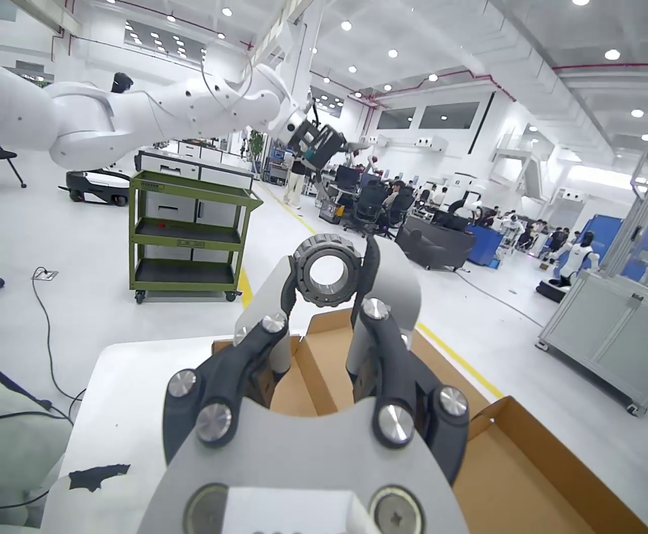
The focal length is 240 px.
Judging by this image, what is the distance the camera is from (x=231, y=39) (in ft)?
19.270

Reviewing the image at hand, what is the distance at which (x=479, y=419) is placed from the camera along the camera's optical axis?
331mm

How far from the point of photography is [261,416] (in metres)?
0.060

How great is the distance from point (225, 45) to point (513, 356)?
27.431 ft

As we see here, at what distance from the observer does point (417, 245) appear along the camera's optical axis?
3.575 m

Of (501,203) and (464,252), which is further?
(501,203)

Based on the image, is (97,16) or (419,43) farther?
(97,16)

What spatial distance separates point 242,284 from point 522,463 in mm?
1919

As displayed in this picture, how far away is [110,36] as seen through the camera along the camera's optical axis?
5.208m

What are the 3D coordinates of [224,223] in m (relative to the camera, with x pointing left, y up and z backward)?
(0.677, 0.248, -1.816)

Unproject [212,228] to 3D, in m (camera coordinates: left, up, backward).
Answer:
(0.737, 0.205, -1.740)

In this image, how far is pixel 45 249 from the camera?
5.759ft

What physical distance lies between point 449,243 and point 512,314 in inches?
46.05

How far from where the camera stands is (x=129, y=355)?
20.61 inches

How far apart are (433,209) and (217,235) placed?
316.3 cm

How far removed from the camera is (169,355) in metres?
0.548

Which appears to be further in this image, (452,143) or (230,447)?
(452,143)

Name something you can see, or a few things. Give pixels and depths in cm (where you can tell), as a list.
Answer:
- box (506,455): 31.3 cm
- green cart (187,237): 150.4 cm
- bearing (328,277)
